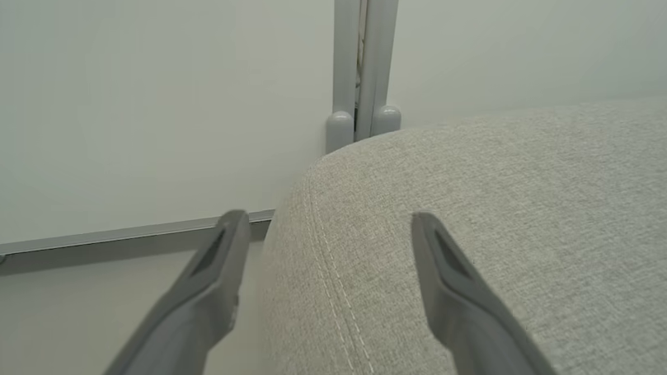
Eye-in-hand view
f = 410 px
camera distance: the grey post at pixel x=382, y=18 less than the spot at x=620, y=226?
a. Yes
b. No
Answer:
b. No
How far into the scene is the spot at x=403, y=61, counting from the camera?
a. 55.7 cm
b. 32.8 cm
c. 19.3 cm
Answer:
a. 55.7 cm
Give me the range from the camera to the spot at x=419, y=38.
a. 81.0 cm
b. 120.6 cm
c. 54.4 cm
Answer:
c. 54.4 cm
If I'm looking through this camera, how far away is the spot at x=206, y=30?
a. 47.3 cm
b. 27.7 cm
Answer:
a. 47.3 cm
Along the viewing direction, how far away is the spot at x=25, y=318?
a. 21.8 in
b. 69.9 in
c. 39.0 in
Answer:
a. 21.8 in
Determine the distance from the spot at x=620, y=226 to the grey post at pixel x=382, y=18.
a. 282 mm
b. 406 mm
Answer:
b. 406 mm
